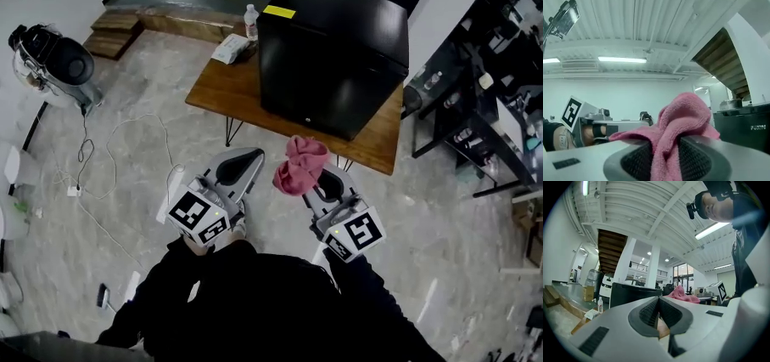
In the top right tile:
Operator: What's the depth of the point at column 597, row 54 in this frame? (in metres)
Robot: 2.283 metres
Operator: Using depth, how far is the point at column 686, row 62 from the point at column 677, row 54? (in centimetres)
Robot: 36.9 centimetres
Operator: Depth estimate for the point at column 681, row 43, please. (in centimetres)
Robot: 217.1 centimetres
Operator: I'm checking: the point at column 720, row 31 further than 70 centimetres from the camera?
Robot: yes
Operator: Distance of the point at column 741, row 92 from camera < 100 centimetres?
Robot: no
